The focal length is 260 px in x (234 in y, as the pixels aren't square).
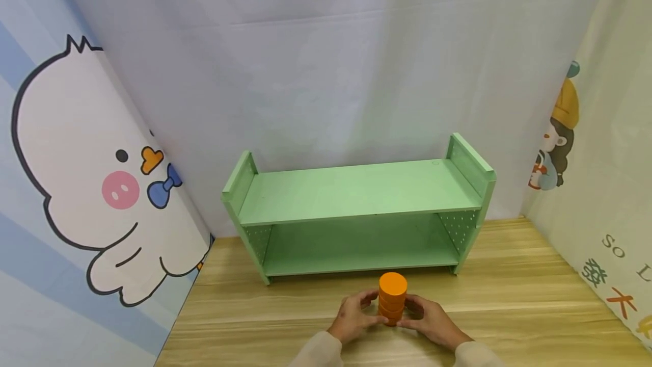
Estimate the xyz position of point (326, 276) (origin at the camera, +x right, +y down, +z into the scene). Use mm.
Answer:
(-10, 276, 706)

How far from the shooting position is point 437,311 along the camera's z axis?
0.527m

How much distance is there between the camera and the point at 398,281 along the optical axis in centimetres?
49.8

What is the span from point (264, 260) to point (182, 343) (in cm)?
26.1

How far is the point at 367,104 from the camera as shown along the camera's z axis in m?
0.624

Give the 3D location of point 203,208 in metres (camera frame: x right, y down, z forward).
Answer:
(-0.394, 0.084, 0.804)

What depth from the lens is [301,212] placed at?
53.7 cm

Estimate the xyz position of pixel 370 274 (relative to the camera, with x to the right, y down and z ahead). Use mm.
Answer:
(110, 274, 719)

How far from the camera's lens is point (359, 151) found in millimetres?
688

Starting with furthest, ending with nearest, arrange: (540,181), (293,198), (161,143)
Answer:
(540,181), (161,143), (293,198)

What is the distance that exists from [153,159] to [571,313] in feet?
3.328

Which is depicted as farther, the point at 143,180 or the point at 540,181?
the point at 540,181

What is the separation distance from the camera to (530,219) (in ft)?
2.570

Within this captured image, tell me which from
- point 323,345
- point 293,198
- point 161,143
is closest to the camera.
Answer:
point 323,345

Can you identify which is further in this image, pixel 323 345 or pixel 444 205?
pixel 444 205

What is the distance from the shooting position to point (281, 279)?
702 mm

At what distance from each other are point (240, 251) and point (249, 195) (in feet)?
1.044

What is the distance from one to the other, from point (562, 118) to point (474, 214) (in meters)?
0.360

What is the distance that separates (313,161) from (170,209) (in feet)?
1.280

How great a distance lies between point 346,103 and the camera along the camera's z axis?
0.613 m

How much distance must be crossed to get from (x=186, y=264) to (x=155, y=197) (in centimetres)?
23.2

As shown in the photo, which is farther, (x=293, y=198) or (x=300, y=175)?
(x=300, y=175)

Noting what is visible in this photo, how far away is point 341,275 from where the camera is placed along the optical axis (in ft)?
2.355
